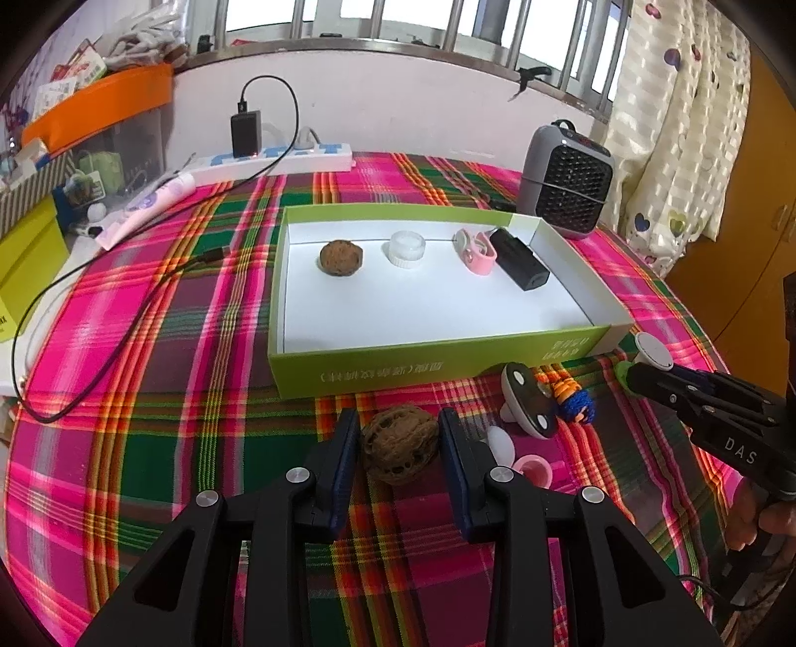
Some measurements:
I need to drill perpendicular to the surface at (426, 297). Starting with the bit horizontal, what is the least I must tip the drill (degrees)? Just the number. 89
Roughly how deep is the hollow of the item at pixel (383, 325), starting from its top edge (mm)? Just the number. 35
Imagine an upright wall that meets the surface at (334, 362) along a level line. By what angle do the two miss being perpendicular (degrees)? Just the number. 88
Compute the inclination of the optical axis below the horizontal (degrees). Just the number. 45
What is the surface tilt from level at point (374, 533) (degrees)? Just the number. 0
